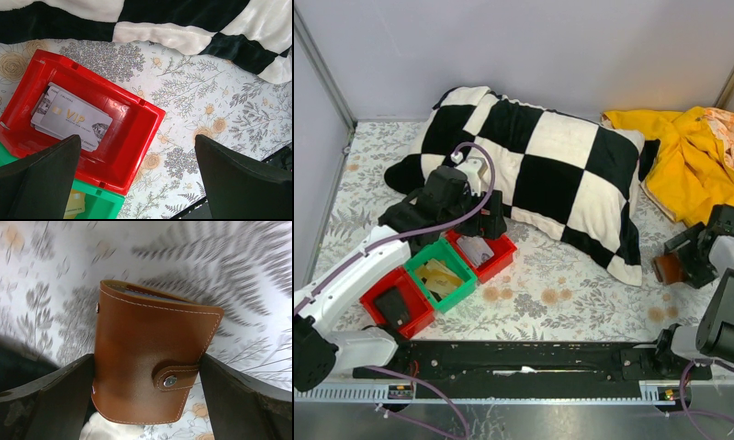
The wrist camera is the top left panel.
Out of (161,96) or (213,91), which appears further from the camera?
(213,91)

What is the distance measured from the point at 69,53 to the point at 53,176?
23.2 cm

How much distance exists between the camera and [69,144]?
0.400ft

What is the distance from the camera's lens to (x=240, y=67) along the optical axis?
383 mm

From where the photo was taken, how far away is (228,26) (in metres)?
0.272

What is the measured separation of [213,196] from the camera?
11.3 cm

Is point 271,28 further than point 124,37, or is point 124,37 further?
point 271,28

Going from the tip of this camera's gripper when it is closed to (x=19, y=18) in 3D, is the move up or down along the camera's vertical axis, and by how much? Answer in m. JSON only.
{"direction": "up", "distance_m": 0.116}

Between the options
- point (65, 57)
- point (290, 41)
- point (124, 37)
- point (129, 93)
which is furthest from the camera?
point (290, 41)

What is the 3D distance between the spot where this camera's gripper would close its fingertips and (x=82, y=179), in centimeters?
12.2

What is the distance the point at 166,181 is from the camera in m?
0.348

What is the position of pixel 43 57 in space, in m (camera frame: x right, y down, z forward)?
(-0.124, -0.062, 0.233)

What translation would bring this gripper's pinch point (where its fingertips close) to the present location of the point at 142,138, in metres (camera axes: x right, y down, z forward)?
(0.002, 0.018, 0.104)

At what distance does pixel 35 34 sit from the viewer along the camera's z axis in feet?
0.756

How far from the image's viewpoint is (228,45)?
0.320 metres

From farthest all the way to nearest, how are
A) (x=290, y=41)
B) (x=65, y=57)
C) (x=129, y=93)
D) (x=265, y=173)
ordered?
(x=290, y=41)
(x=129, y=93)
(x=65, y=57)
(x=265, y=173)

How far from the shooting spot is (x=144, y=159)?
0.334 meters

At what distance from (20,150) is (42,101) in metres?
0.080

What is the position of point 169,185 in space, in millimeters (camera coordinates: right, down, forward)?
(41, 135, 350)

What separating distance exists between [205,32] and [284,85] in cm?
26.0

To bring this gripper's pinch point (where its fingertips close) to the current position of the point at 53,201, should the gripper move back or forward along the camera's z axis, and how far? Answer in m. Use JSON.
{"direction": "back", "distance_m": 0.049}

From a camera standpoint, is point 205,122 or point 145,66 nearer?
point 145,66

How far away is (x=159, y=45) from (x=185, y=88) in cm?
8.8

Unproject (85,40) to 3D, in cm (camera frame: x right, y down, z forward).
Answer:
(-8.3, -9.4, 26.5)

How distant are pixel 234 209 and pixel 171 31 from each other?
0.779 feet

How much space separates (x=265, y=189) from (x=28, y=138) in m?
0.270

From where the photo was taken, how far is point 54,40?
11.07 inches
